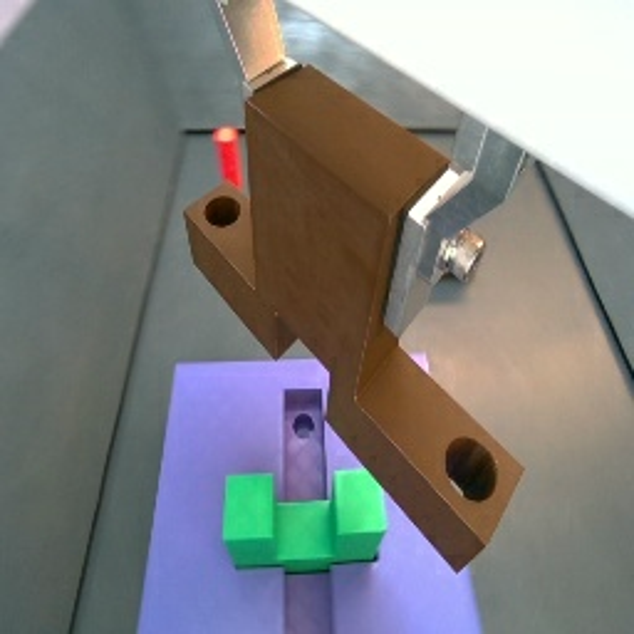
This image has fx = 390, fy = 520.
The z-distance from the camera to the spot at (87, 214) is 421 mm.
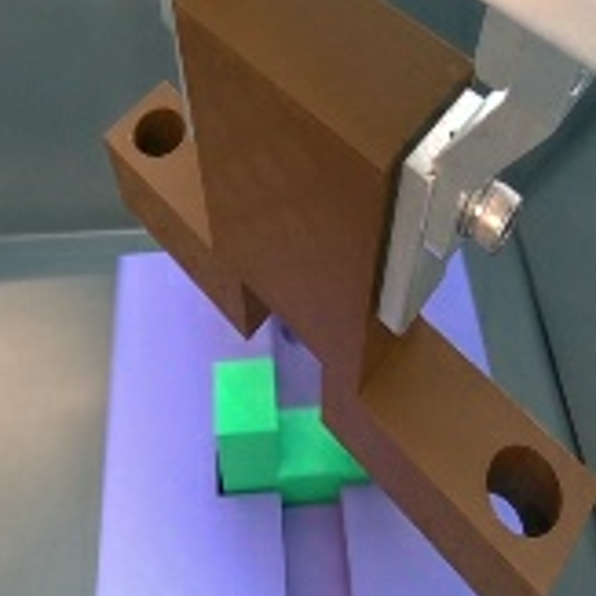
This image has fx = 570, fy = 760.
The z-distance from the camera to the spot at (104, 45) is 379 mm.
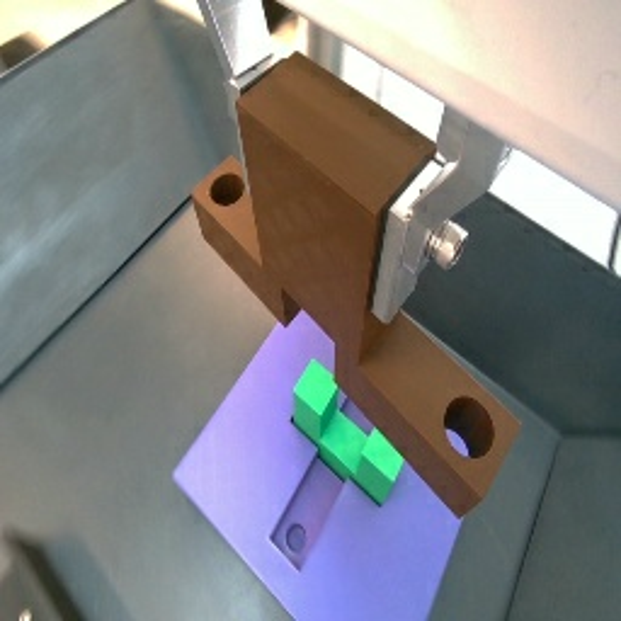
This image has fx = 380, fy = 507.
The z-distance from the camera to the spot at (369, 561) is 320 mm.
